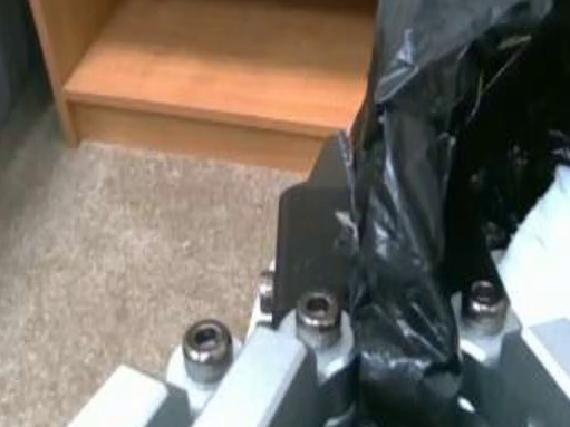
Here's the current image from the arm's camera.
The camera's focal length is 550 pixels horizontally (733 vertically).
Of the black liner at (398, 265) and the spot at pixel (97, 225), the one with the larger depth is the spot at pixel (97, 225).
